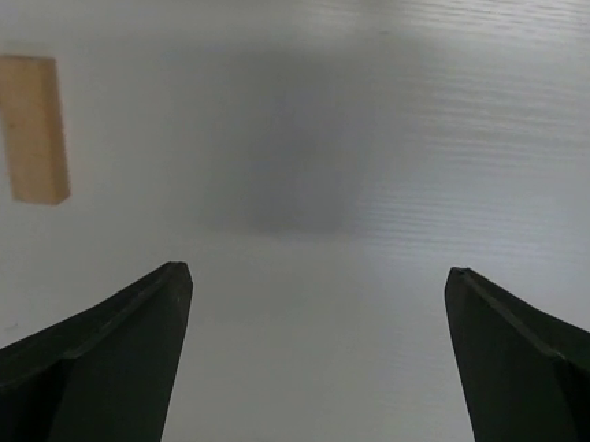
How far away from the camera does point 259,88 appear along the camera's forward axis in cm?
26.2

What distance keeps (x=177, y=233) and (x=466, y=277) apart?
0.20 m

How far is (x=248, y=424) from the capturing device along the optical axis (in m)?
0.35

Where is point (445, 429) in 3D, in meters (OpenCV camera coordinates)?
(0.094, 0.129, 0.334)

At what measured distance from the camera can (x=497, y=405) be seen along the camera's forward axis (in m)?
0.10

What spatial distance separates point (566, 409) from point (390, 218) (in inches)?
8.18

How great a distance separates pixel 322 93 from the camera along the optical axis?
259 mm

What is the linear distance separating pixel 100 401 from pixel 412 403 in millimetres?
269

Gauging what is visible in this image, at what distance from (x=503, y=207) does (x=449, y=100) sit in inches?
2.47

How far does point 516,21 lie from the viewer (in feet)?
0.77

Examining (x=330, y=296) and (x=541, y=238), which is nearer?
(x=541, y=238)

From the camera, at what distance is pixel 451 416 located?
329mm

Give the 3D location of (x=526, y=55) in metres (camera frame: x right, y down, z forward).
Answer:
(0.106, -0.076, 0.239)

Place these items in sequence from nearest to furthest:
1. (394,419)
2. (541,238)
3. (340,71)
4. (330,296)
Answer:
(340,71) < (541,238) < (330,296) < (394,419)

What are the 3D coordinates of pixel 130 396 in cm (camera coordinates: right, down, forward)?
(-3.2, 3.4, 10.8)

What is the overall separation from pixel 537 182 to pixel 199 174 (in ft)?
0.57

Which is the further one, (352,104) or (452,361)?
(452,361)

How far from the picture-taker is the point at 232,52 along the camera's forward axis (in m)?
0.26

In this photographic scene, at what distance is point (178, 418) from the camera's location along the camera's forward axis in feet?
1.18

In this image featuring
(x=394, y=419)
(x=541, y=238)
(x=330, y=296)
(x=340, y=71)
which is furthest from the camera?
(x=394, y=419)

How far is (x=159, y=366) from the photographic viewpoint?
126mm

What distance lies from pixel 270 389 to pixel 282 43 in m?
0.21

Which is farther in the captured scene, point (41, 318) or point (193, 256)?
point (41, 318)
